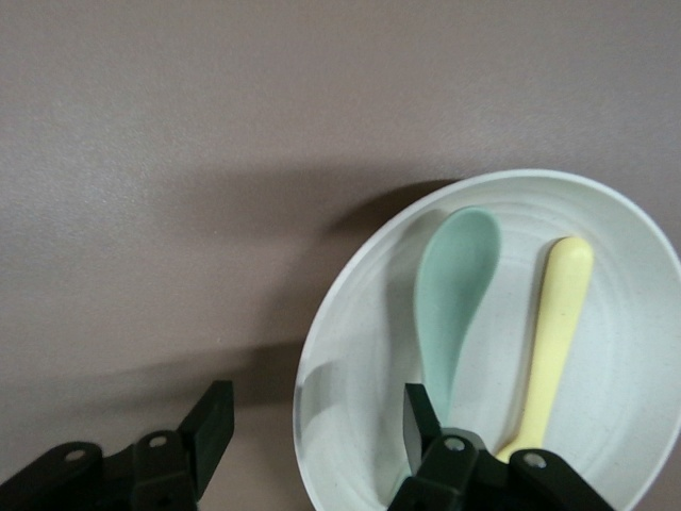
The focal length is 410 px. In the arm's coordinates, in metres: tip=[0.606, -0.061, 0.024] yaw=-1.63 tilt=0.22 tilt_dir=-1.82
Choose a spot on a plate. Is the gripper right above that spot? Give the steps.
Plate: pixel (351, 363)
Spot straight below the gripper: (312, 399)
Gap right in the image: about 0.019 m
Gap up in the image: about 0.012 m
Image right, in the arm's axes = (cos(yaw), sin(yaw)) = (cos(-1.63), sin(-1.63)) = (-0.059, -0.998)
Image up, in the arm's axes = (-sin(yaw), cos(yaw)) = (0.998, -0.059)
Move = gap right * image right + gap up * image up = 0.019 * (-0.059, -0.998) + 0.012 * (0.998, -0.059) = (0.011, -0.020) m
Target = tip + move = (0.606, -0.061) + (0.011, -0.020) = (0.617, -0.081) m
Distance to move = sqrt(0.011^2 + (-0.020)^2) = 0.023 m
Lined up (within 0.02 m)? 0.023 >= 0.02, so no
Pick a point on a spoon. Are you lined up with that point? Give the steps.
Spoon: pixel (452, 293)
Spot straight below the gripper: (312, 399)
Gap right in the image: about 0.061 m
Gap up in the image: about 0.045 m
Image right, in the arm's axes = (cos(yaw), sin(yaw)) = (cos(-1.63), sin(-1.63)) = (-0.059, -0.998)
Image up, in the arm's axes = (-sin(yaw), cos(yaw)) = (0.998, -0.059)
Move = gap right * image right + gap up * image up = 0.061 * (-0.059, -0.998) + 0.045 * (0.998, -0.059) = (0.041, -0.064) m
Target = tip + move = (0.606, -0.061) + (0.041, -0.064) = (0.647, -0.125) m
Distance to move = sqrt(0.041^2 + (-0.064)^2) = 0.076 m
Lined up (within 0.02 m)? 0.076 >= 0.02, so no
